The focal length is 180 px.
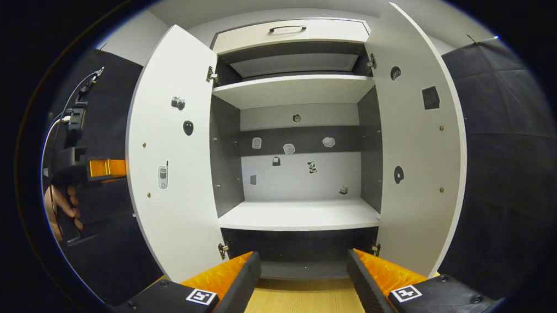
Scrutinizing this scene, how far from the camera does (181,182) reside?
0.355 metres

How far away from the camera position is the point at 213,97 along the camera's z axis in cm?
52.3

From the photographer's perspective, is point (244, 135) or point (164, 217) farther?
point (244, 135)

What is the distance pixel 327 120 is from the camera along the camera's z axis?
0.682m

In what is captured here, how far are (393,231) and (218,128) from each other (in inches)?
23.71

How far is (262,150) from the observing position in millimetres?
731

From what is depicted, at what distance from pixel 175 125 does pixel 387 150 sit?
0.496 m

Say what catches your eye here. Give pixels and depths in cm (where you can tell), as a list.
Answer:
- drawer [287,28]
- white shoe cabinet [300,215]: 51.4 cm

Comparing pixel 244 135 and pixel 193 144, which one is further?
pixel 244 135

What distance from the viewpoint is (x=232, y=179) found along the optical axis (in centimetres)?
64.8

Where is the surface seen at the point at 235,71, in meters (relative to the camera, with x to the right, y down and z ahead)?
(-0.199, -0.424, 0.672)

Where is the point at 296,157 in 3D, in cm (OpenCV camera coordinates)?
(7.0, 0.2, 70.5)

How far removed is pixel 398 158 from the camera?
12.11 inches

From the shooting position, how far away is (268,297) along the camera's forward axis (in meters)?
0.407

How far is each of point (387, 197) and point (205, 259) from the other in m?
0.510

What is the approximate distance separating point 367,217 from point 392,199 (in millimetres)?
136

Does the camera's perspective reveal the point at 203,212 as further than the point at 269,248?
No

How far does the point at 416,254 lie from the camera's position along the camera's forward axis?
0.623 feet
